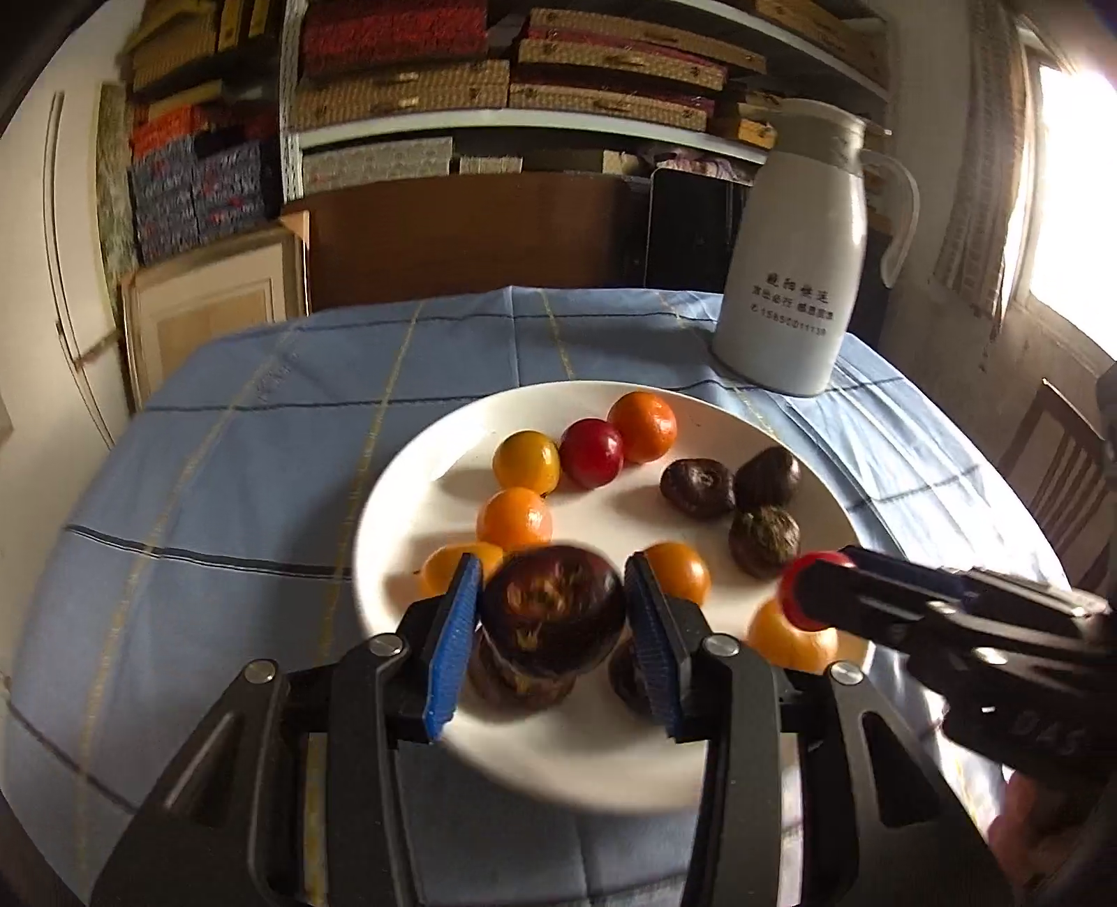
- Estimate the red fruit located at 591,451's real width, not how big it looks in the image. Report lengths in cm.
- 3.5 centimeters
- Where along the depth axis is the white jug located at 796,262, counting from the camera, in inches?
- 12.2 inches
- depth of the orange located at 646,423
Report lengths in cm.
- 24.9 centimeters
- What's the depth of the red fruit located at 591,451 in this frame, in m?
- 0.231 meters
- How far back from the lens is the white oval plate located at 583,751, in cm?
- 13.0 centimeters
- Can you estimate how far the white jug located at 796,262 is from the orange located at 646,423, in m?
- 0.233 meters
